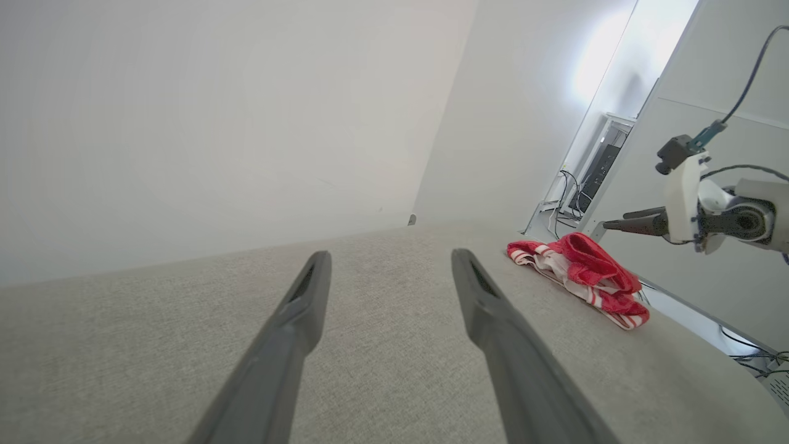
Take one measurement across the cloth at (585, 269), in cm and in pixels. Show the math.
Actual size: about 6.9 cm
Endpoints: (571, 292), (600, 246)
Apparent size = sqrt((600 - 571)^2 + (292 - 246)^2) = 54 px
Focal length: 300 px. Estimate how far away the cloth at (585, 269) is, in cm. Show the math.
Depth = focal length * actual size / apparent size = 300 * 6.9 / 54 = 38.3 cm
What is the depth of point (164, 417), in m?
0.151
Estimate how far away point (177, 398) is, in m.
0.161
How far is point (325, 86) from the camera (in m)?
0.426
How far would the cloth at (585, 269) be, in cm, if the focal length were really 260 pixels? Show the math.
Depth = focal length * actual size / apparent size = 260 * 6.9 / 54 = 33.2 cm
